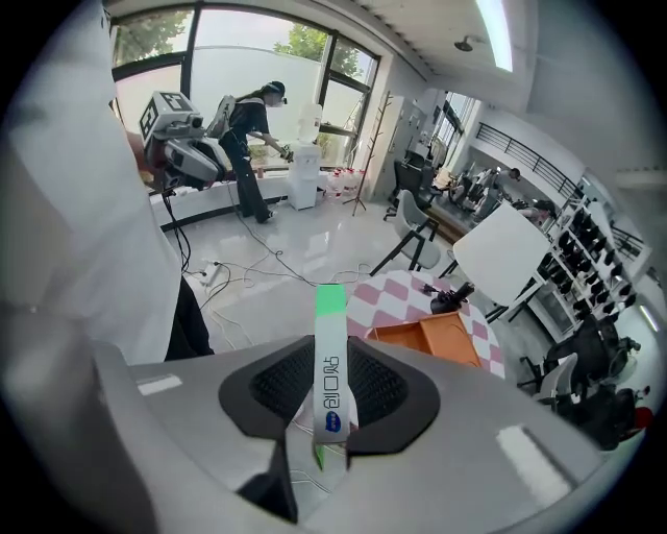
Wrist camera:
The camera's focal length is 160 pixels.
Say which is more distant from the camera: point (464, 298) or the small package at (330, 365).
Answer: point (464, 298)
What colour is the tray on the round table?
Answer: The tray is orange.
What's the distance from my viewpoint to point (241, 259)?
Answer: 134.1 cm
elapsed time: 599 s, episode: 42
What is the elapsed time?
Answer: 599 s
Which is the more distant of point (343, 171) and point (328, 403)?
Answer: point (343, 171)
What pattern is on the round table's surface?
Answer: A checkered pattern
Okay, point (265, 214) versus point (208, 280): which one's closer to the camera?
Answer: point (208, 280)
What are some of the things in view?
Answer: A narrow packet, a gripper, a round table, a tray, chairs, cables, a water dispenser, a coat stand and people
